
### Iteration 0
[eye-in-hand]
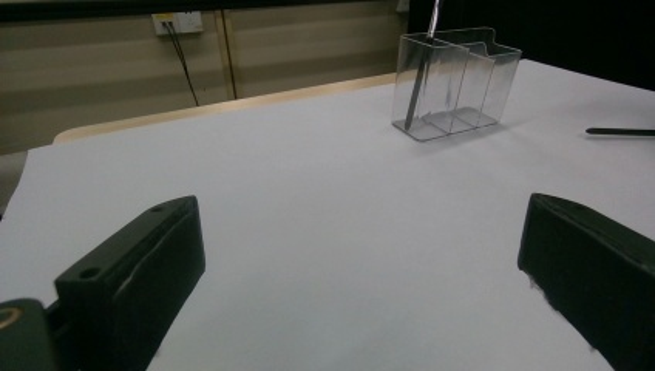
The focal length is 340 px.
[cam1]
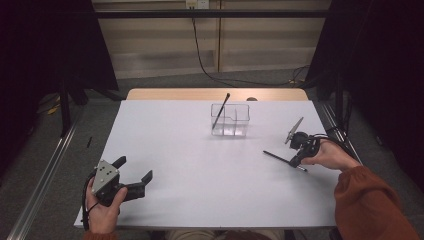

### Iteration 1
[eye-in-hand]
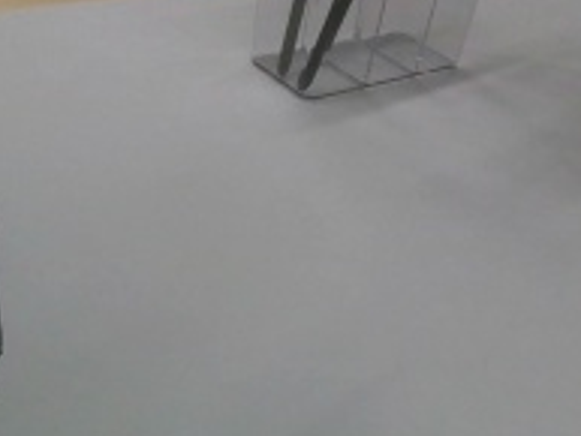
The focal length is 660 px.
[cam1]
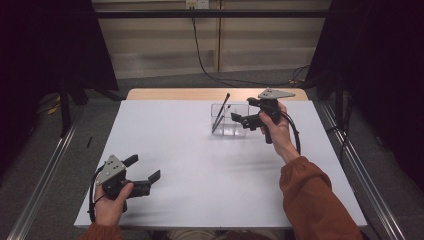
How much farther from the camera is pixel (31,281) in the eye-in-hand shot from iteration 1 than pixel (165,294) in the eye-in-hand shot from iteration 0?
15.1 cm
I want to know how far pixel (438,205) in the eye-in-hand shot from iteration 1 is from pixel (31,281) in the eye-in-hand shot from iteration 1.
Approximately 17.4 cm
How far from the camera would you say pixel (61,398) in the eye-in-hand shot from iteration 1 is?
Approximately 18.7 cm
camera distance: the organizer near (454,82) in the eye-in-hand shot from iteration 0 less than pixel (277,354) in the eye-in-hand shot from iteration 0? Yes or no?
No
